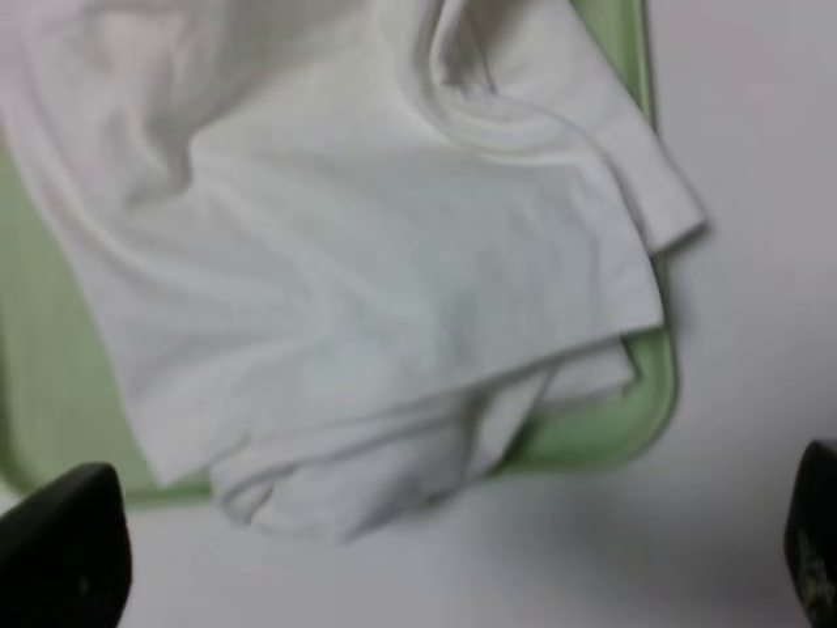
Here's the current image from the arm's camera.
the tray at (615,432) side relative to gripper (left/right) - Right
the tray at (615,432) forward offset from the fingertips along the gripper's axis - 6.0 inches
